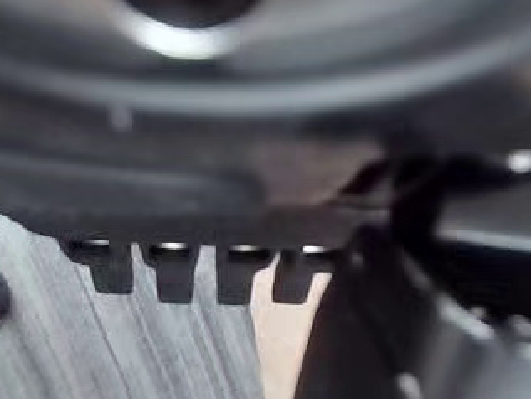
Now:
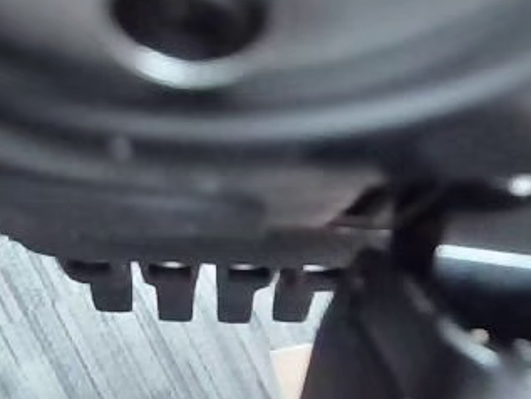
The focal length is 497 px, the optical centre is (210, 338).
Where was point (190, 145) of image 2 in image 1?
moved
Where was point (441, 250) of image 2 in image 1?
moved
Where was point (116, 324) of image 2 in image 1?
hidden
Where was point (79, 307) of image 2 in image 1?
hidden
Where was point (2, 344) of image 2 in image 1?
out of view
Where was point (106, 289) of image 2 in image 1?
on the gripper
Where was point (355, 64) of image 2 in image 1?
moved
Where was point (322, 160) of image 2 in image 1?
on the gripper
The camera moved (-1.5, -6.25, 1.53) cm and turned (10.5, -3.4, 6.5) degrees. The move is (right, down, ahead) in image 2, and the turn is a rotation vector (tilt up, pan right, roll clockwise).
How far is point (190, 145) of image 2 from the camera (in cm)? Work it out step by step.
Same point in image 1: it moved, so can't triangulate
Depth by eye: about 4.8 cm
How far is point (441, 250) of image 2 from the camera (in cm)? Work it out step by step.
Same point in image 1: it moved, so can't triangulate
Depth by eye: about 5.5 cm
